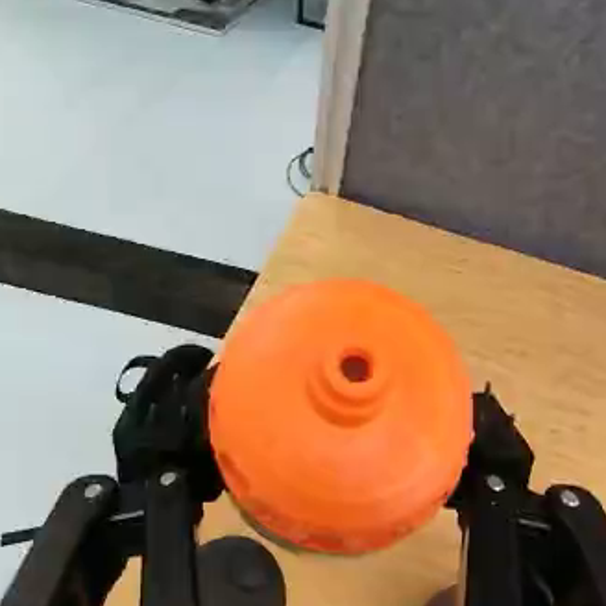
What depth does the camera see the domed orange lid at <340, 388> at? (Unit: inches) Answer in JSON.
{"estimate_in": 4}
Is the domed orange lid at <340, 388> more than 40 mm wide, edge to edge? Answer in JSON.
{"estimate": true}
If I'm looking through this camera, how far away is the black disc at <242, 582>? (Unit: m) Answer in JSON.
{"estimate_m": 0.36}
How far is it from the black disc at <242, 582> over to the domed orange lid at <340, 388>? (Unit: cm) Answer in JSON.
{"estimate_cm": 34}
